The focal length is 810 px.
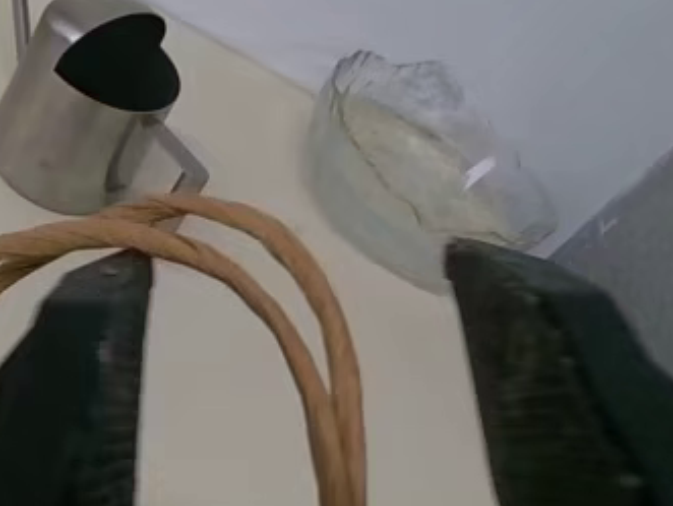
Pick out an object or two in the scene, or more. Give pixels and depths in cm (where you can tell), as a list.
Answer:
- looped handles [188, 248]: 10.0 cm
- empty-looking glass bowl [425, 161]

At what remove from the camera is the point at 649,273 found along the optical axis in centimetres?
71.5

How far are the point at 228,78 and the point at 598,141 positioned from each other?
0.330m

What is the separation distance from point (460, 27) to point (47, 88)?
1.282 feet

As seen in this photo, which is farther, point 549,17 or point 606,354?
point 549,17

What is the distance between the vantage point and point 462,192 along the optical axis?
646 millimetres

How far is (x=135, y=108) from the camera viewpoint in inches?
14.49

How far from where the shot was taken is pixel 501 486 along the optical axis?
3.48 inches

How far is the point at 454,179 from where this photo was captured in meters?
0.647

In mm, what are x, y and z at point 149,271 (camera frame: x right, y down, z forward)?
(-22, 2, 94)

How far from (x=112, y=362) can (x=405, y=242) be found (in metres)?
0.460

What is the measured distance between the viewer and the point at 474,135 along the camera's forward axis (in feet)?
2.258

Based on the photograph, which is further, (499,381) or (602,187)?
(602,187)

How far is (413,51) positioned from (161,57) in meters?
0.296

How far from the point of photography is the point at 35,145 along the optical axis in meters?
0.356

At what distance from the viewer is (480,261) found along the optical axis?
0.096 metres

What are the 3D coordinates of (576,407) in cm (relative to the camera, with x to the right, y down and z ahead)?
(2.0, 1.3, 7.3)
